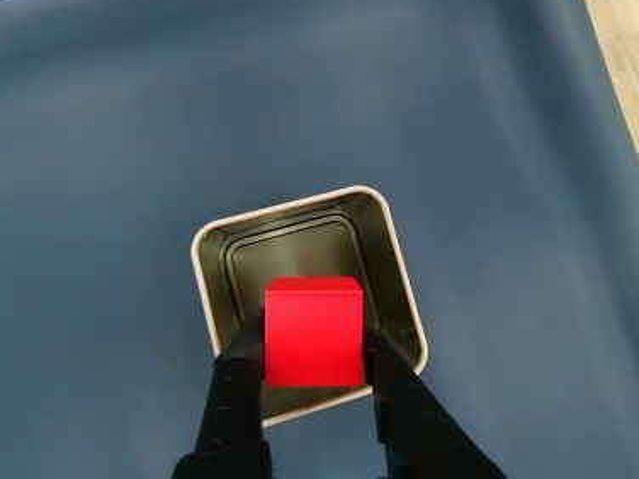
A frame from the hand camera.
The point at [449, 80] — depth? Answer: approximately 286 mm
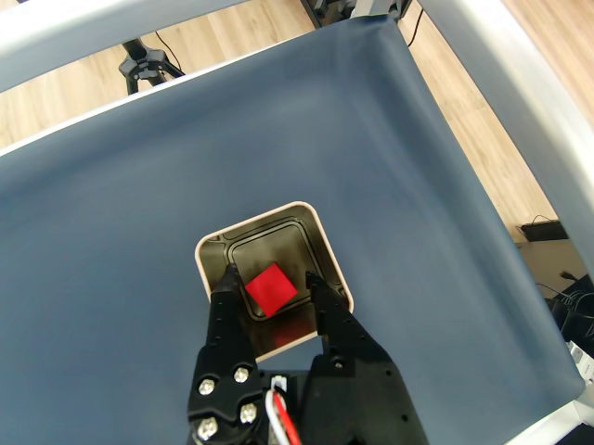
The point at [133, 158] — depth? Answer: approximately 246 mm
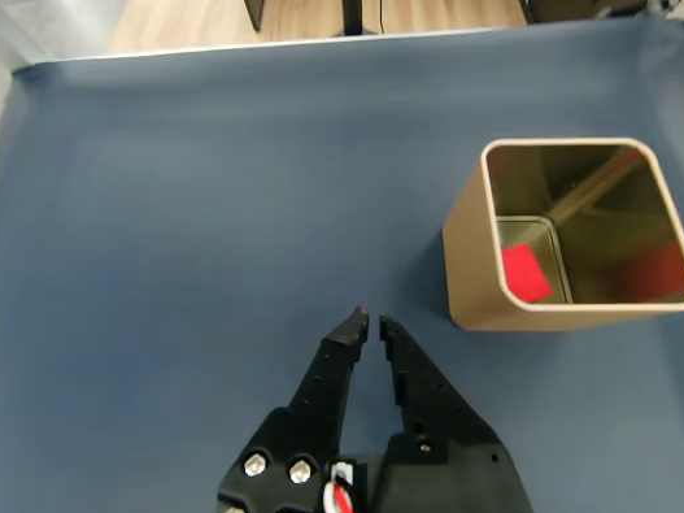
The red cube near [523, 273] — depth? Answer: approximately 196 mm
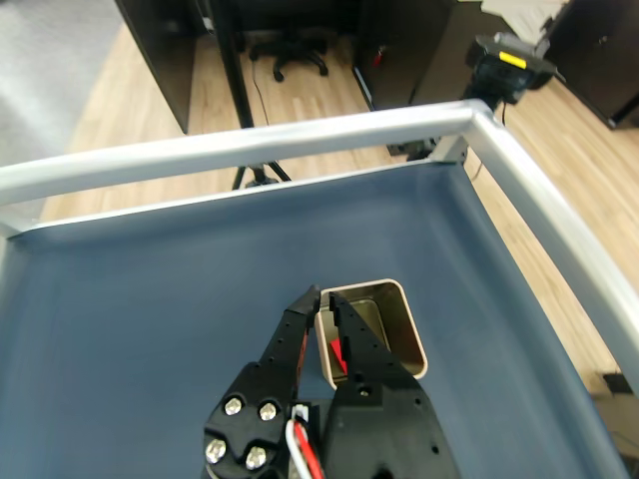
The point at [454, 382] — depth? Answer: approximately 276 mm
